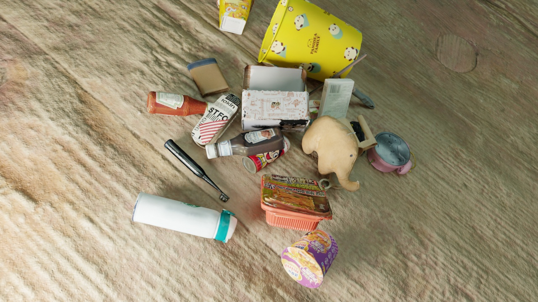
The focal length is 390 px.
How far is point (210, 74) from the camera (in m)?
1.098
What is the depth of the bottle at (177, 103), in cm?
102.5
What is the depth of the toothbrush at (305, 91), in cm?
111.0
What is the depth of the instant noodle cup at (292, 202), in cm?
91.5
